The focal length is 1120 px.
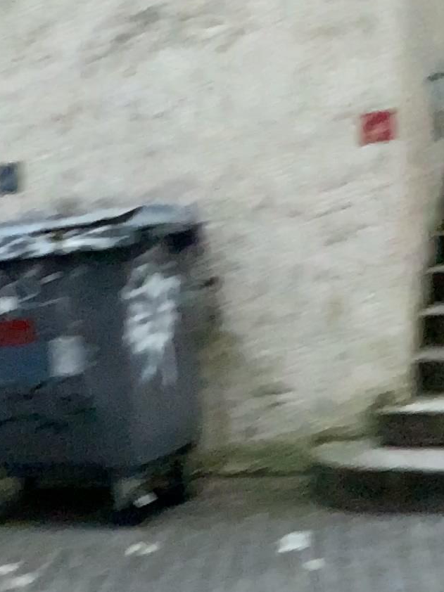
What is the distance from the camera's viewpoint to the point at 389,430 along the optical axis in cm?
468

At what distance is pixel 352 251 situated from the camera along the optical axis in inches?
193

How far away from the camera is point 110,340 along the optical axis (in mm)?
4457

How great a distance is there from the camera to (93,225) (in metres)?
4.74

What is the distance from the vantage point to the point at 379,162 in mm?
4864

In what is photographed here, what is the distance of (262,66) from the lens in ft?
16.4

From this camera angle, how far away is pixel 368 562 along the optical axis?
384 centimetres

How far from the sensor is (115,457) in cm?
453

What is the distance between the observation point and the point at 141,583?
383 centimetres
